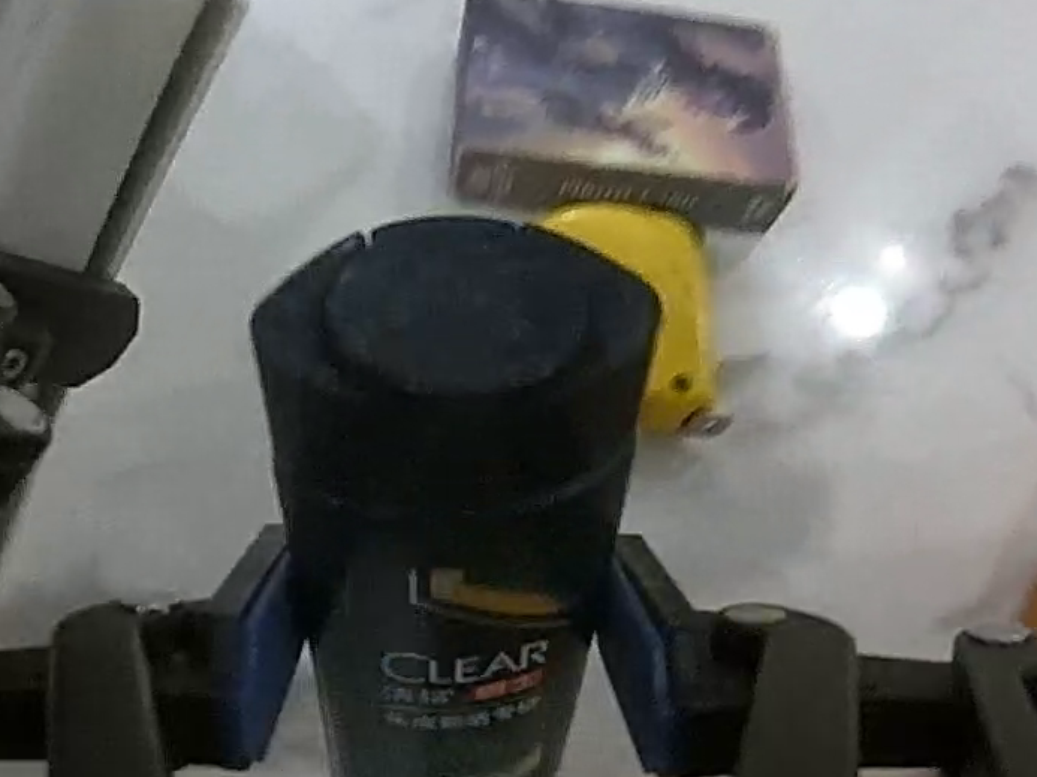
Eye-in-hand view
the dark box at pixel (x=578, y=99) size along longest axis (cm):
8.9
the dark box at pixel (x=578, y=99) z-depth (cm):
28.4
